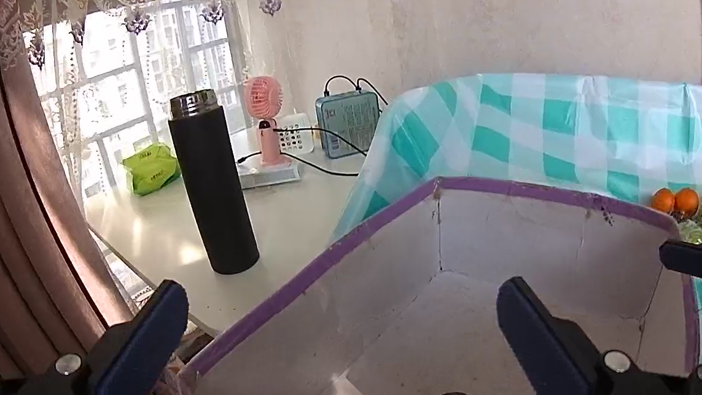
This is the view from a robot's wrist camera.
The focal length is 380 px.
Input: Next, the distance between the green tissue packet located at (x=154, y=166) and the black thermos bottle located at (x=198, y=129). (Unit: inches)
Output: 18.8in
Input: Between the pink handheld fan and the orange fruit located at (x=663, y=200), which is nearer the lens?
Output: The orange fruit
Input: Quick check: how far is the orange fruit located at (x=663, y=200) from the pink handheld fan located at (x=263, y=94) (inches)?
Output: 28.8in
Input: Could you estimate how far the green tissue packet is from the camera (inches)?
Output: 30.6in
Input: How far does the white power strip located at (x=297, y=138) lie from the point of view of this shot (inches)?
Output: 32.6in
